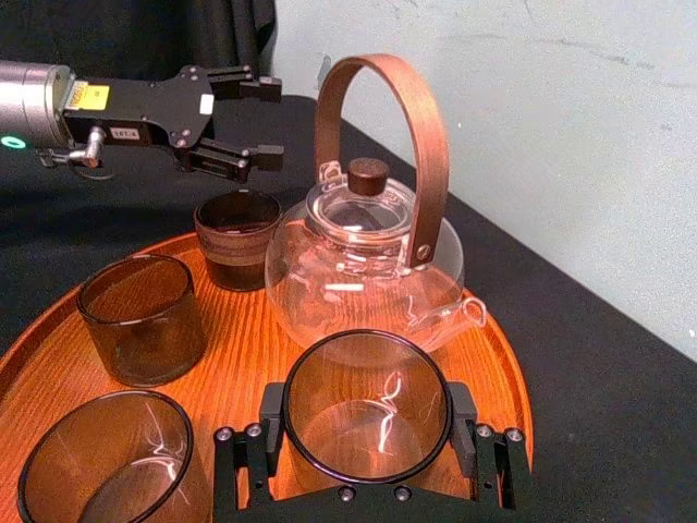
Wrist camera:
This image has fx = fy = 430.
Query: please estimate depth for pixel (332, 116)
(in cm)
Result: Roughly 29.6 centimeters
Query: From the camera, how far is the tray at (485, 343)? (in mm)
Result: Roughly 316 millimeters
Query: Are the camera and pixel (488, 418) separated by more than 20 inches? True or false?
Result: False
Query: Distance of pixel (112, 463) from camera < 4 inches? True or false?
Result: False
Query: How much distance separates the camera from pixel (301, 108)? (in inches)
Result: Roughly 29.5 inches
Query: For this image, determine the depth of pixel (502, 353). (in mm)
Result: Roughly 298 millimeters
